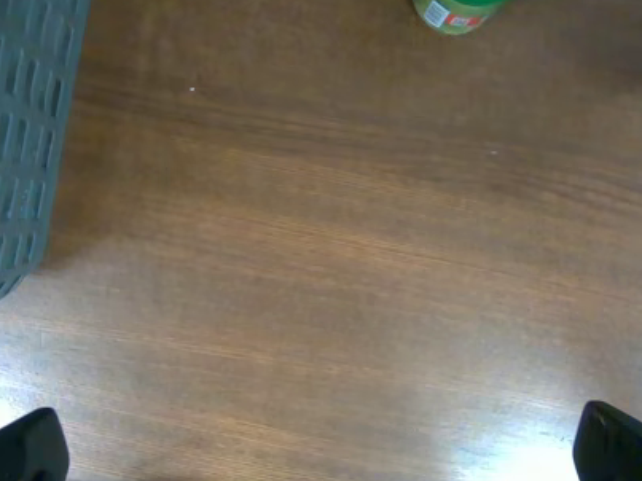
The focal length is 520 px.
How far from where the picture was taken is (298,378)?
42.5 cm

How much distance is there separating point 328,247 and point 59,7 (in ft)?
0.837

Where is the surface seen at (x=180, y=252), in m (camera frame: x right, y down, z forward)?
(-0.113, 0.010, 0.420)

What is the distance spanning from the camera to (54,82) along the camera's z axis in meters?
0.364

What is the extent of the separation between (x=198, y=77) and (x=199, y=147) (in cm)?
5.6

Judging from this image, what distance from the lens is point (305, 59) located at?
0.419m

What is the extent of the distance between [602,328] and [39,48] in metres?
0.470

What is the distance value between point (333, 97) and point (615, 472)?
0.373 metres

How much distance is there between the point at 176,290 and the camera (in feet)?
1.379

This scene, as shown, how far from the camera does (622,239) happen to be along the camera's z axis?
0.429 metres

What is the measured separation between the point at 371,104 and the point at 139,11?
0.200m

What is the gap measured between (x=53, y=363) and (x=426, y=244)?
0.320m

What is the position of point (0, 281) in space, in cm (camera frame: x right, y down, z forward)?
(-21.5, 2.7, 34.6)

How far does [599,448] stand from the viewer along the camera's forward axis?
0.086m

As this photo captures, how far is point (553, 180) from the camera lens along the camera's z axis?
1.398 feet

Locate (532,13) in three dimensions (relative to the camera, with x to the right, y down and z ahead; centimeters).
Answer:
(17.3, -18.6, 42.3)

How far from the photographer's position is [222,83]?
16.45 inches

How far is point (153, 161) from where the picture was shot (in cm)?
41.8
